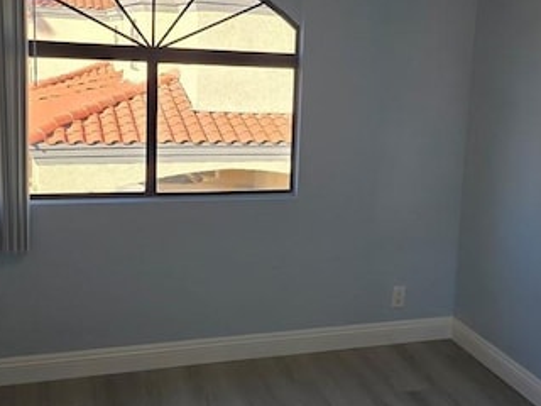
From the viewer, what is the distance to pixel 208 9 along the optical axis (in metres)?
3.41

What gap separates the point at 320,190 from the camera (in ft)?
12.1

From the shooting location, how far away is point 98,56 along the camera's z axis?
10.9 ft

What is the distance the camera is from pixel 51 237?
3.39m

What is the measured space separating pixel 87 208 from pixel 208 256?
2.14 feet

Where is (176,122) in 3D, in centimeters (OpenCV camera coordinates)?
(-47, -41, 351)

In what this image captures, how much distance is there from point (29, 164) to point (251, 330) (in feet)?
4.64

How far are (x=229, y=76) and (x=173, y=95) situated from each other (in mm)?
300

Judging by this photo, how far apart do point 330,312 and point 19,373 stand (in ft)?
5.23

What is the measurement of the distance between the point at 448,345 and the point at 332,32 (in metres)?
1.92

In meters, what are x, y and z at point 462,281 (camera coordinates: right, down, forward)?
(1.13, 0.46, 3.93)

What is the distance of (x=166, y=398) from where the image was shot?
11.0 ft

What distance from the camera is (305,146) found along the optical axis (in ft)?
11.8

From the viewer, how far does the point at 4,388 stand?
3.44m

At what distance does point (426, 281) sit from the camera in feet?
13.0

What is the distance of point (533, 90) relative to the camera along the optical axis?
3.24m

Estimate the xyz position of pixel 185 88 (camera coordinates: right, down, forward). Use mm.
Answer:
(-429, -583, 3481)

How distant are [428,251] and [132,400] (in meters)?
1.78
